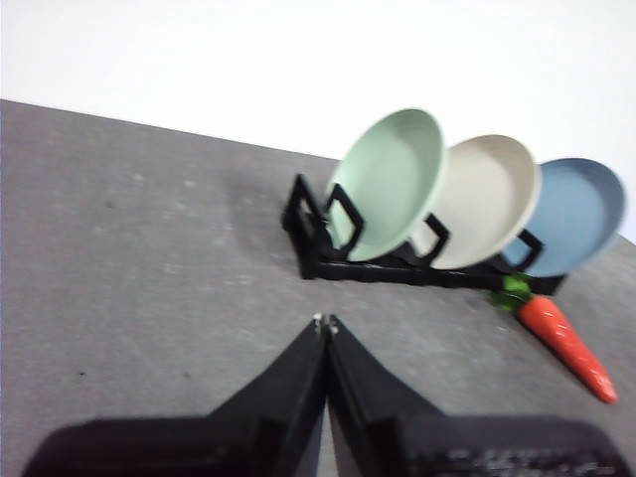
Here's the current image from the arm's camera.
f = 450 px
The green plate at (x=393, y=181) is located 0.442 m from the end effector's fingertips.
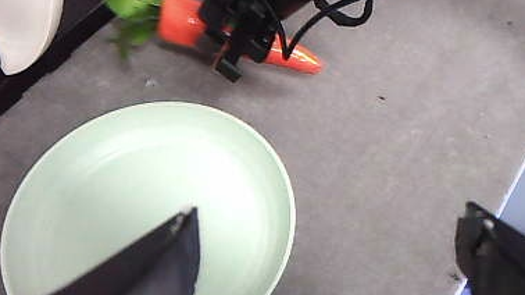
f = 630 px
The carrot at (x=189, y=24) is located 0.427 m from the end effector's fingertips.
